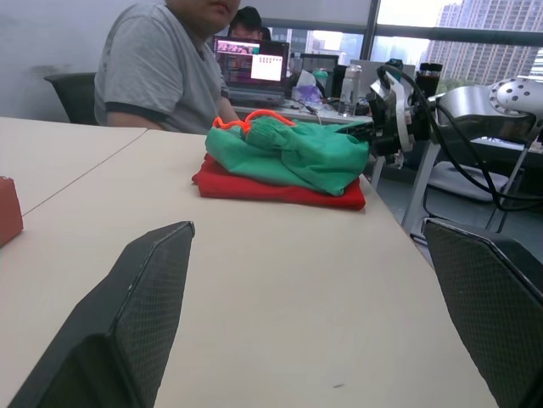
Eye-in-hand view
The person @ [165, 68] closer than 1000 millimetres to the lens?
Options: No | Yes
Yes
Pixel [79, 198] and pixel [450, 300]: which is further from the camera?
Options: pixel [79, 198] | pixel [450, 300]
pixel [79, 198]
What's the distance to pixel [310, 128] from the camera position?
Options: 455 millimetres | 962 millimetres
455 millimetres
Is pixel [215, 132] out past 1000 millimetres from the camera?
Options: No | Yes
No
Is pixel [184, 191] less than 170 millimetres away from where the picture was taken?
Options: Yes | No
No
